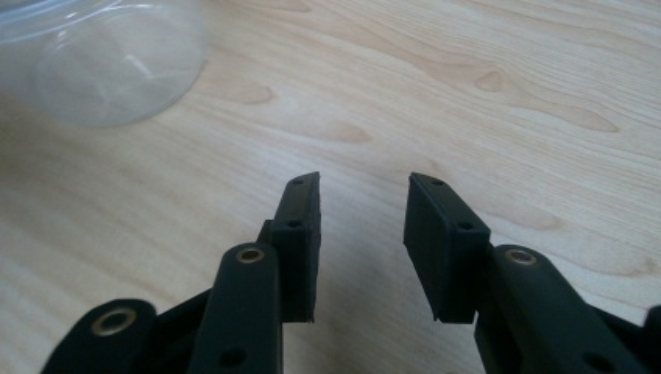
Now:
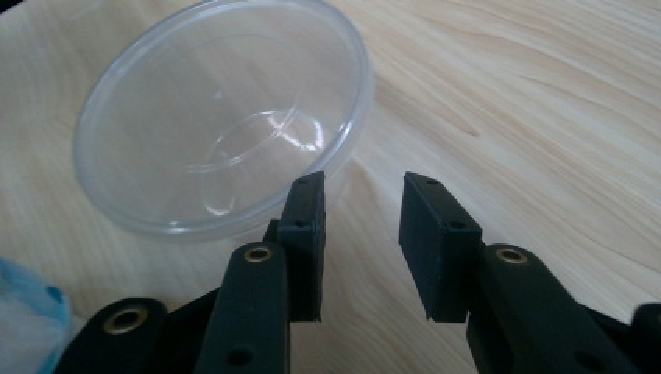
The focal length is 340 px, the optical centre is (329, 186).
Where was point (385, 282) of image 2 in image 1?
[99, 66]
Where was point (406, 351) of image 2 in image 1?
[117, 101]
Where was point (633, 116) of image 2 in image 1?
out of view
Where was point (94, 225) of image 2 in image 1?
out of view
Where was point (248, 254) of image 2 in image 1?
on the gripper
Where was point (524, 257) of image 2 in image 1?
on the gripper
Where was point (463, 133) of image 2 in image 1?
out of view
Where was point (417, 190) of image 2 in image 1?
on the gripper
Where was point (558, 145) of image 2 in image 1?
out of view
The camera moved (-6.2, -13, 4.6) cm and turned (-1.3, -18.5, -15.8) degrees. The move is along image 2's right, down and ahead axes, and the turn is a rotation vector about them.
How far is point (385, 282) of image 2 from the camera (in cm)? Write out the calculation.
In image 1: (99, 66)
Lens distortion: small
Without the rotation = (99, 66) rotated by (1.3, 18.5, 15.8) degrees = (267, 36)
Disparity in y = 36 − 282 = -246 px
Pixels from centre = 36 − 186 = -150 px
Depth = (focal length × move down − pixels from centre × move ahead) / disparity = (340 × (-13) − (-150) × 4.6) / (-246) = (-4420 − (-690)) / (-246) = -3730 / (-246) = 15.2 cm
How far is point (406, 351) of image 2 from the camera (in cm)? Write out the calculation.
In image 1: (117, 101)
Lens distortion: small
Without the rotation = (117, 101) rotated by (1.3, 18.5, 15.8) degrees = (273, 69)
Disparity in y = 69 − 351 = -282 px
Pixels from centre = 69 − 186 = -117 px
Depth = (focal length × move down − pixels from centre × move ahead) / disparity = (340 × (-13) − (-117) × 4.6) / (-282) = (-4420 − (-538.2)) / (-282) = -3881.8 / (-282) = 13.8 cm
